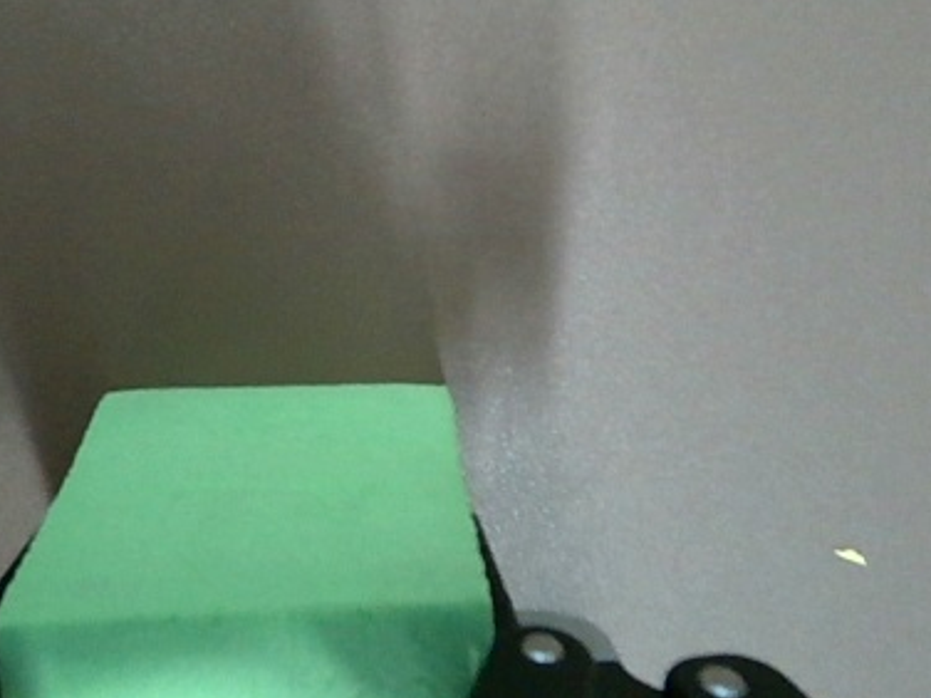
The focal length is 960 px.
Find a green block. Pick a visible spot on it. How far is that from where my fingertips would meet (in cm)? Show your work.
Where the fingertips would meet: pixel (264, 588), depth ≈ 16.4 cm
Green block: pixel (248, 612), depth ≈ 10.8 cm
Ahead = object depth - fingertip depth = 10.8 - 16.4 = -5.6 cm
Right of the fingertips ≈ 0.2 cm
Down from the fingertips ≈ -1.9 cm
Straight-line distance = sqrt(ahead^2 + right^2 + down^2) = sqrt((-5.6)^2 + 0.2^2 + (-1.9)^2) = 5.9 cm
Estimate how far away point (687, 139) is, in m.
0.15
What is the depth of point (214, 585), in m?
0.11
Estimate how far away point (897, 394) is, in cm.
16.7
